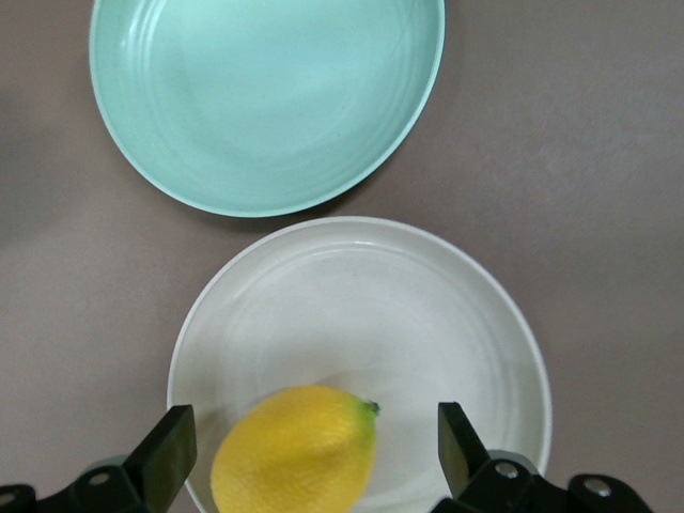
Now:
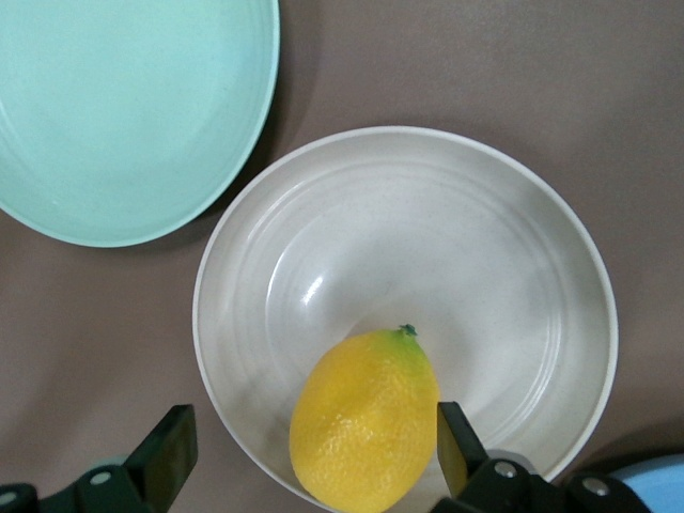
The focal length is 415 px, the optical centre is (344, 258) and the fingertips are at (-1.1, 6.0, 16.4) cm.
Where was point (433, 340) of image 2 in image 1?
[385, 424]
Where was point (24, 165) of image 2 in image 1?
[138, 87]
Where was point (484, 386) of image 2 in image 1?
[415, 483]
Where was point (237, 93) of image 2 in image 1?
[346, 144]
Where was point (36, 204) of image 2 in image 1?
[129, 123]
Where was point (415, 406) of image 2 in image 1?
[351, 474]
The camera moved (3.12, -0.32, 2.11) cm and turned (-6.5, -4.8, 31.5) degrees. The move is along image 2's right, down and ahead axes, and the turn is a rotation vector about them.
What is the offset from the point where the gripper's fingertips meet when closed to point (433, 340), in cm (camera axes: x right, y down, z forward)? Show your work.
Same point in image 1: (385, 424)
Lens distortion: small
Without the rotation = (385, 424) rotated by (6.5, 4.8, -31.5) degrees = (484, 323)
Disparity in x = 484 - 433 = 51 px
Pixels from centre = 484 - 344 = 140 px
Depth = (focal length * move right - pixels from centre * move ahead) / disparity = (415 * 3.12 - 140 * 2.11) / 51 = (1294.8 - 295.4) / 51 = 999.4 / 51 = 19.6 cm
Right of the camera = (x - centre x) * depth / focal length = (433 - 344) * 19.6 / 415 = 4.2 cm
Down from the camera = (y - centre y) * depth / focal length = (340 - 258) * 19.6 / 415 = 3.9 cm
Offset = (right, down, depth) - fingertips = (4.2, 3.9, 19.6) - (-1.1, 6.0, 16.4) = (5.3, -2.1, 3.2) cm
Would the fingertips close on that exact spot? no
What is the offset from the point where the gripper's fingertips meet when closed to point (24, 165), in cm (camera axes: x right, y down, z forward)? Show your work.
Same point in image 1: (138, 87)
Lens distortion: small
Without the rotation = (138, 87) rotated by (6.5, 4.8, -31.5) degrees = (102, 167)
Disparity in x = 102 - 24 = 78 px
Pixels from centre = 102 - 344 = -242 px
Depth = (focal length * move right - pixels from centre * move ahead) / disparity = (415 * 3.12 - (-242) * 2.11) / 78 = (1294.8 - (-510.62)) / 78 = 1805.42 / 78 = 23.1 cm
Right of the camera: about -18.1 cm
Down from the camera: about -5.3 cm
Offset = (right, down, depth) - fingertips = (-18.1, -5.3, 23.1) - (-1.1, 6.0, 16.4) = (-17.0, -11.3, 6.7) cm
Would the fingertips close on that exact spot? no
